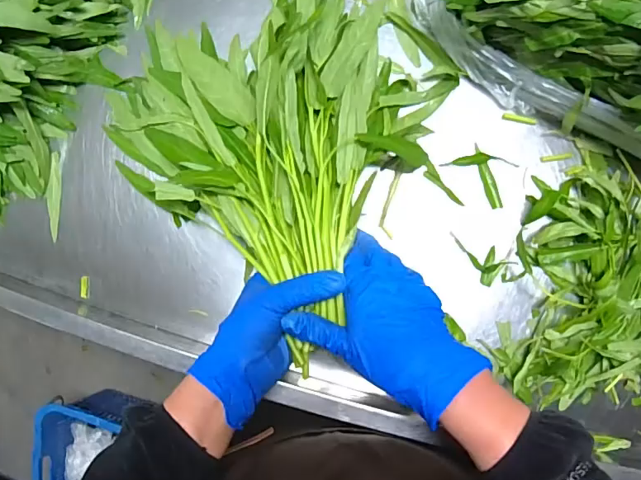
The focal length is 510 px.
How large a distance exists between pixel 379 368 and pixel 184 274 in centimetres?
23.6

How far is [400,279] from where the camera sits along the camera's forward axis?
38.9 centimetres

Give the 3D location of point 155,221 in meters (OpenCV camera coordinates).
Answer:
(-0.166, -0.022, 0.493)

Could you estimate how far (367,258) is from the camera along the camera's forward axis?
40.7 cm

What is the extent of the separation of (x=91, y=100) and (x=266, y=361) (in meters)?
0.348

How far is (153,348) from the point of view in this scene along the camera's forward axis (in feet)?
1.535

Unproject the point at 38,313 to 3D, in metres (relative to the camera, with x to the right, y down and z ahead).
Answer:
(-0.294, 0.065, 0.464)

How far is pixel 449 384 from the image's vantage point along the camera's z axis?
12.57 inches

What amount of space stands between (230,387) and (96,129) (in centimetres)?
32.1

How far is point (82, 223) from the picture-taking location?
50.2cm

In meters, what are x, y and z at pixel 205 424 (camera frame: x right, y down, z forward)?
(-0.087, 0.133, 0.349)

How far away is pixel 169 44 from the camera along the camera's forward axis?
19.59 inches

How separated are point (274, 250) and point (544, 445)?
25.3cm

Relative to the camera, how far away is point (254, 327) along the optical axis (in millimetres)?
369

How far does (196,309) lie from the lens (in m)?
0.496

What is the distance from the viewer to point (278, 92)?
1.408ft
